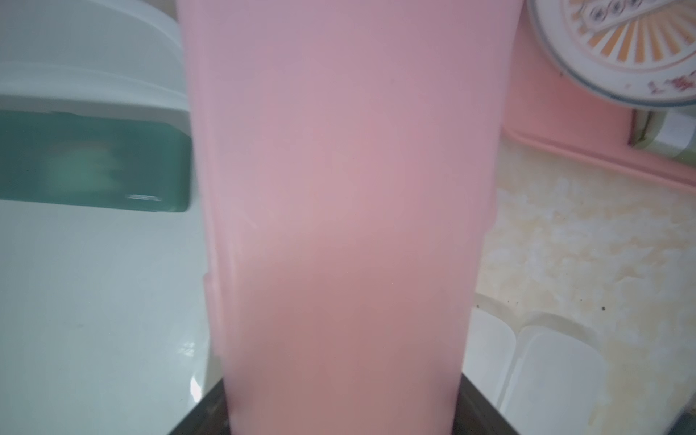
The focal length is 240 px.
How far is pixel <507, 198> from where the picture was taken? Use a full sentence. From the lens, pixel <507, 198> is about 225 millimeters away.
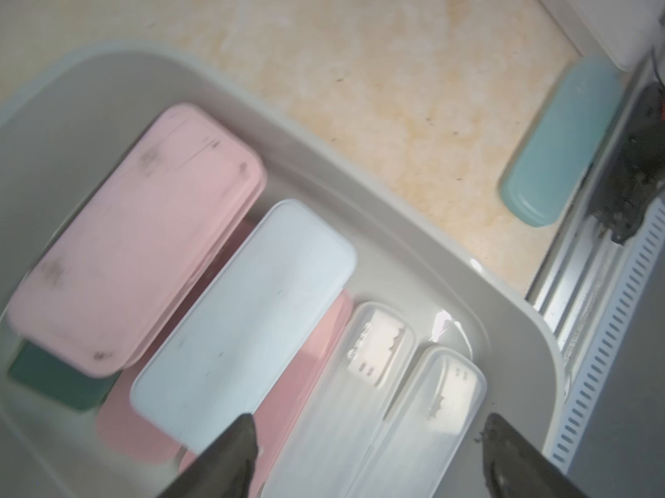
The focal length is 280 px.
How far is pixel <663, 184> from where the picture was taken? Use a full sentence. From the lens, pixel <663, 184> is about 313 millimeters away.
